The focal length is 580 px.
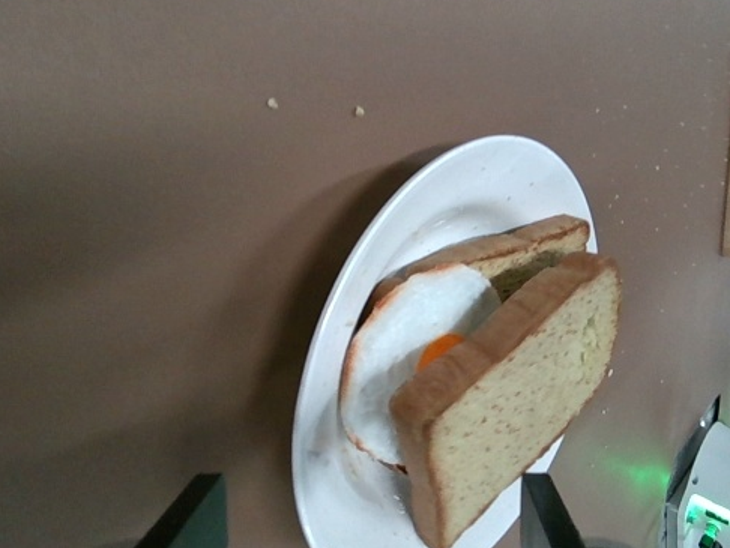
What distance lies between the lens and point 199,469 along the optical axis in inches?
8.48

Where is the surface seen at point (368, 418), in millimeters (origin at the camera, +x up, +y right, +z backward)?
(-58, 2, -234)

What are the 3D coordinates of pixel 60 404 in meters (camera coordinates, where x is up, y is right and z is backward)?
(-0.039, -0.089, -0.178)

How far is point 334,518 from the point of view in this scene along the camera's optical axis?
0.779 feet

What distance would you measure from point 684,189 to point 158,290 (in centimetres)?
48.6

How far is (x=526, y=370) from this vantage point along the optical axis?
242mm

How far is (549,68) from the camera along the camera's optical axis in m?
0.32

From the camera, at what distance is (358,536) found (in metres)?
0.25

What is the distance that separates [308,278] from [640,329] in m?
0.38

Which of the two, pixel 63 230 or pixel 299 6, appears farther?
pixel 299 6

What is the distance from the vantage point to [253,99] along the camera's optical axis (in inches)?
7.88

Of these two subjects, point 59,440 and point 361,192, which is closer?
point 59,440

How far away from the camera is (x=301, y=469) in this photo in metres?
0.21

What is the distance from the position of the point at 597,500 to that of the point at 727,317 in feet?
1.19

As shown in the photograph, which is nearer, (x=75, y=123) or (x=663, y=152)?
(x=75, y=123)

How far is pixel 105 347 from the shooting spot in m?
0.18

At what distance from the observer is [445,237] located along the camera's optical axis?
26.7cm

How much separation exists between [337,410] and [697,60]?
448 millimetres

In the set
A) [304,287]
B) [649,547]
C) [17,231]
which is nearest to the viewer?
[17,231]

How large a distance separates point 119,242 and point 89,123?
0.04 m

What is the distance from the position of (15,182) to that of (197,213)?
5.2 cm

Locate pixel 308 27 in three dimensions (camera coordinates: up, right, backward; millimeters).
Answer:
(88, -20, -209)

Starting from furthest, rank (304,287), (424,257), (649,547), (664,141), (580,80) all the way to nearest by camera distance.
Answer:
(649,547), (664,141), (580,80), (424,257), (304,287)
